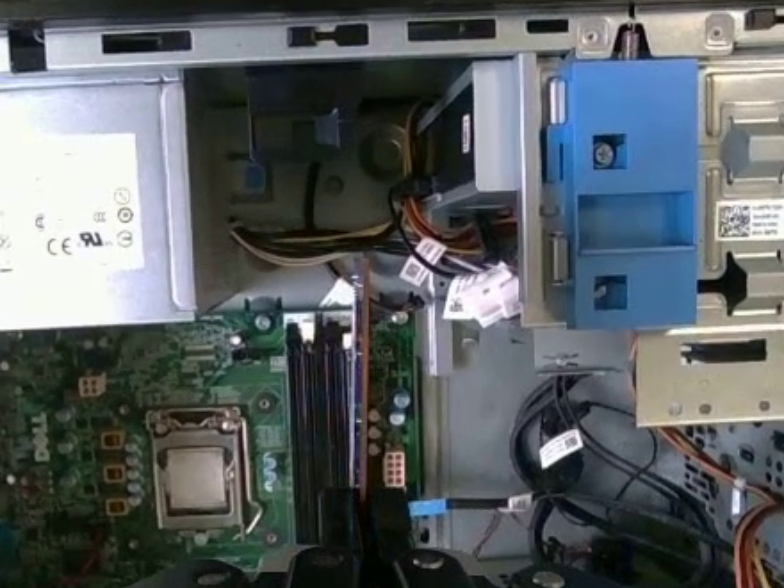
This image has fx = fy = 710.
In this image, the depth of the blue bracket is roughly 21.4 cm.
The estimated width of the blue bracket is 4.2 cm.
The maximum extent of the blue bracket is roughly 8.1 cm.
